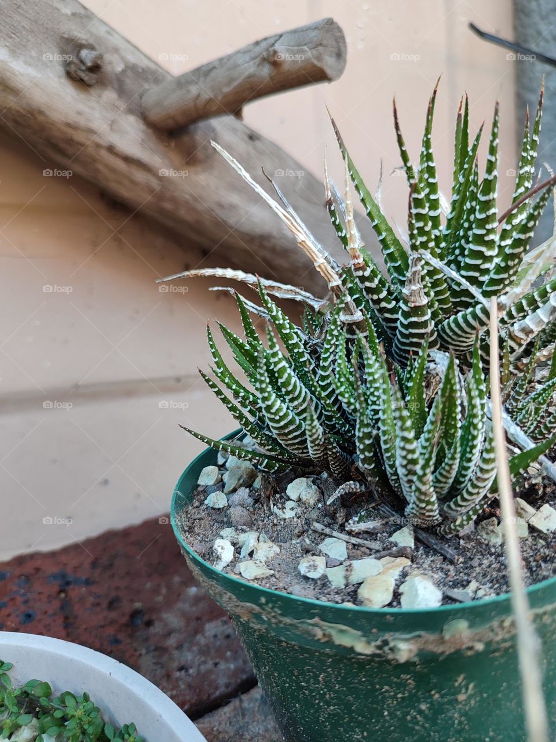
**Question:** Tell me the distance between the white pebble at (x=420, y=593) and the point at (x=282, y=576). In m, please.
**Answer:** As the crow flies, the white pebble at (x=420, y=593) to the point at (x=282, y=576) is 0.05 m.

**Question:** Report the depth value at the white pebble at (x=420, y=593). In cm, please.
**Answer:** The camera is separated from the white pebble at (x=420, y=593) by 30 cm.

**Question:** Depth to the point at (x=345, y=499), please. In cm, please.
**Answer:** From the lens, the point at (x=345, y=499) is about 36 cm away.

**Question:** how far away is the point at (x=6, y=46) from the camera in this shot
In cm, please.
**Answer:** The distance between the lens and the point at (x=6, y=46) is 44 cm.

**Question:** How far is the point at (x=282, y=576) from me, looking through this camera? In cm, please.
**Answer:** The point at (x=282, y=576) has a depth from the camera of 32 cm.

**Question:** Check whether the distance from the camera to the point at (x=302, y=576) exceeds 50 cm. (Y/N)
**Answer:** N

